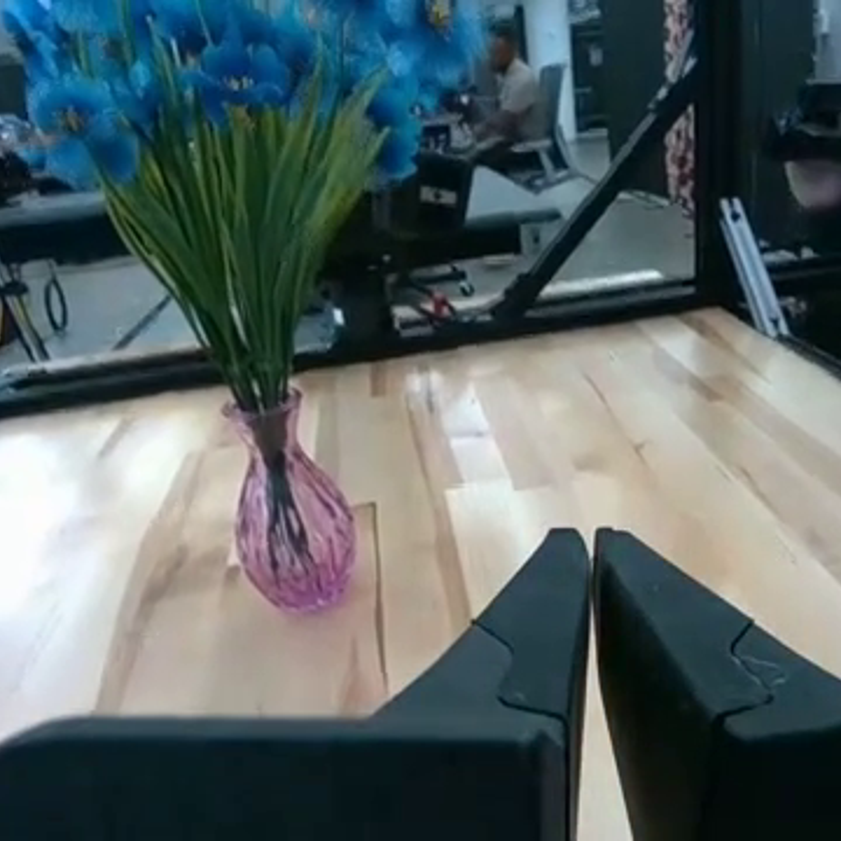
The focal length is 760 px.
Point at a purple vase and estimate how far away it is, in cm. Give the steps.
Pixel: (293, 526)
Opposite edges: (237, 519), (340, 489)
Apparent size = sqrt((340 - 237)^2 + (519 - 489)^2) = 107 px
Physical size: about 5.2 cm
Distance = focal length * physical size / apparent size = 760 * 5.2 / 107 = 36.9 cm
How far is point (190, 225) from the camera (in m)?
0.303
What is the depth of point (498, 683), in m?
0.063
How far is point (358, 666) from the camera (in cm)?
34.8
